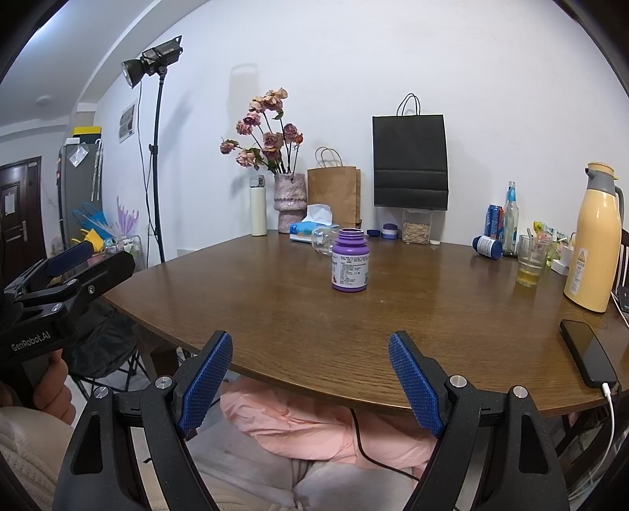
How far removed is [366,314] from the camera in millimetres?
329

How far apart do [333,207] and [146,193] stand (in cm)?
148.2

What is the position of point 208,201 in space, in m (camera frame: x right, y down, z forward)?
(-0.572, -0.368, 1.229)

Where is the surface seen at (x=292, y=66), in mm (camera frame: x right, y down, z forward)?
(-87, -927, 830)

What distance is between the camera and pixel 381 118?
0.69m

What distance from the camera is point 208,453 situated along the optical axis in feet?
0.79

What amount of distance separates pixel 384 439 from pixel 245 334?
0.23 meters

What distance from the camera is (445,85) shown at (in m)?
0.63

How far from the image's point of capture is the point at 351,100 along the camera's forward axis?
0.80 metres

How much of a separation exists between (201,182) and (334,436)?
1352 mm

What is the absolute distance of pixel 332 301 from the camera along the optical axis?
36.9 cm

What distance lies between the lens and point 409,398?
0.08 metres

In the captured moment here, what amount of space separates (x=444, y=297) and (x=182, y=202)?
1.47 meters

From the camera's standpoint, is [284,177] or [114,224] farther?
[114,224]

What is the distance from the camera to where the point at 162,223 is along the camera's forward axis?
56.94 inches

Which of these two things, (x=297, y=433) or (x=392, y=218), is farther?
(x=392, y=218)

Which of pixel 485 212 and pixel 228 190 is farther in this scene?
pixel 228 190
